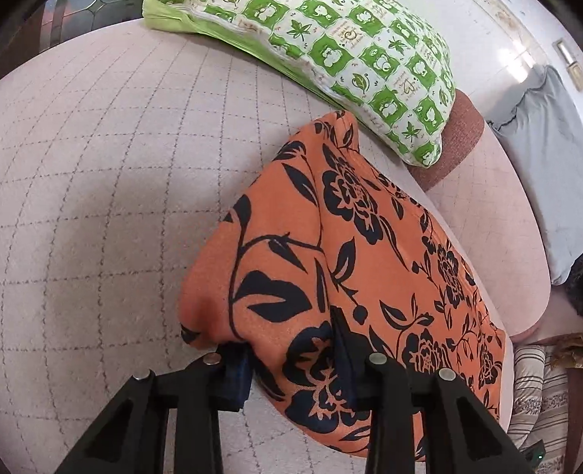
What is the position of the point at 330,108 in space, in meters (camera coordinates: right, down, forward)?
(0.053, -0.178, 0.290)

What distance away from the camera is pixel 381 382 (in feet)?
0.206

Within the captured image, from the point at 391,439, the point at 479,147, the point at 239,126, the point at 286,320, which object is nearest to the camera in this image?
the point at 391,439

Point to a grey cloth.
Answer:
(555, 150)

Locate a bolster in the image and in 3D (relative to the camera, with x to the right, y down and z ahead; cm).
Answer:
[489, 223], at (43.0, -3.8, 38.1)

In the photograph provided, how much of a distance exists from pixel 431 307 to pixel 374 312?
0.092 meters

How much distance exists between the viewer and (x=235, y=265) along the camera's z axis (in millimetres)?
89

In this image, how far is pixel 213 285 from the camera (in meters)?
0.085

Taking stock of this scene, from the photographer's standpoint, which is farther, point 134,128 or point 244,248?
point 134,128

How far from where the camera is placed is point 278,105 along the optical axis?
0.239 m

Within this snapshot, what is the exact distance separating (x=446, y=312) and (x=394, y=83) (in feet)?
0.897

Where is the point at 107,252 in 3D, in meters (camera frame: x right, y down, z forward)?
(-0.098, 0.006, 0.098)

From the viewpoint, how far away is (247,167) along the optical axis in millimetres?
174

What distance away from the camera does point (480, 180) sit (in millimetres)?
354

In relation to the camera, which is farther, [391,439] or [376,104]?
[376,104]

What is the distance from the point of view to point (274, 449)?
0.094 meters

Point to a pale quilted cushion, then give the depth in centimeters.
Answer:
(100, 189), 10.7 centimeters

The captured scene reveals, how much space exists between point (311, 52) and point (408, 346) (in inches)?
12.31

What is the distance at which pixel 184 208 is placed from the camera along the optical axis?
133mm

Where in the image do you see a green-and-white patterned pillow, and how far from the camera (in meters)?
[355,57], 0.215 meters

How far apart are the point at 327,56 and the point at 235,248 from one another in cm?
26.0
